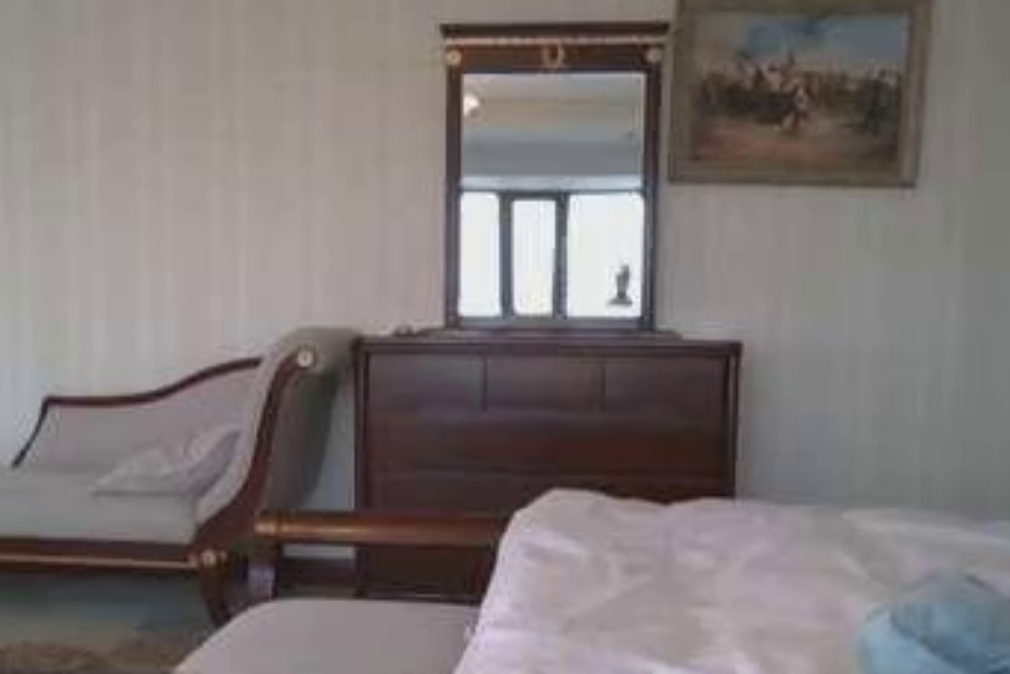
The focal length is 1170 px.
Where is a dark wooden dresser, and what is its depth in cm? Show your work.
Location: (479, 424)
Edge pixels: (358, 422), (736, 422)
Span in the image = 736 − 358 = 378 px
True span ≈ 113.9 cm
Depth = focal length × true span ÷ span in the image = 1170 × 113.9 ÷ 378 = 352.5 cm
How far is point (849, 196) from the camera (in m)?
3.828
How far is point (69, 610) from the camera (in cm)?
359.9
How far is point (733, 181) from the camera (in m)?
3.843
